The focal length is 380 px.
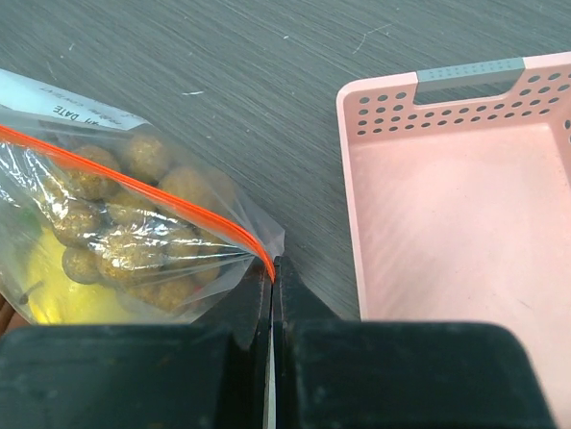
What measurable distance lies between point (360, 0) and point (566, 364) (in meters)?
0.409

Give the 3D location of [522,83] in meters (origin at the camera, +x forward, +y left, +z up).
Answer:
(0.303, -0.189, 0.105)

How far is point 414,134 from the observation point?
1.184 ft

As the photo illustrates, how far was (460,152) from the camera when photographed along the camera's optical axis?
35.7 centimetres

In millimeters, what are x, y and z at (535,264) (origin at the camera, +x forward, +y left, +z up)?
(319, -211, -42)

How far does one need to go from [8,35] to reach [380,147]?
19.73 inches

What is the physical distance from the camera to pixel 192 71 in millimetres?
430

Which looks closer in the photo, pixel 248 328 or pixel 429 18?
pixel 248 328

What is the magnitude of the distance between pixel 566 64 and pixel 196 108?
0.335 m

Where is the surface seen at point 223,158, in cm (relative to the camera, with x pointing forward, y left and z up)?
(39.0, 6.4, 5.8)

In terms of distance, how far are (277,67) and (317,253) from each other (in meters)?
0.213

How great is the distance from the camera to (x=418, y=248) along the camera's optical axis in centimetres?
33.5

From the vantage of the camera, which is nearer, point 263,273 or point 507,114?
point 263,273

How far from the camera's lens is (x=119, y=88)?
436 millimetres

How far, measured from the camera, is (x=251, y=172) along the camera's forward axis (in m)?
0.381

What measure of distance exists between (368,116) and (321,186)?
0.078 m

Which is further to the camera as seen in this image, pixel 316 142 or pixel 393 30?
pixel 393 30

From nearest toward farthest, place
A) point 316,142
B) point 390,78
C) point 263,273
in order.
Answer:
point 263,273 → point 390,78 → point 316,142

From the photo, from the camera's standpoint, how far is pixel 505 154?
351 mm

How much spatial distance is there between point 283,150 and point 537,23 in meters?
0.297

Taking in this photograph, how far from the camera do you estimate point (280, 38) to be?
42.9 cm

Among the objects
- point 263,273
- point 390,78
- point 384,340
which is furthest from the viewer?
point 390,78

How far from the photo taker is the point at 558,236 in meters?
0.323
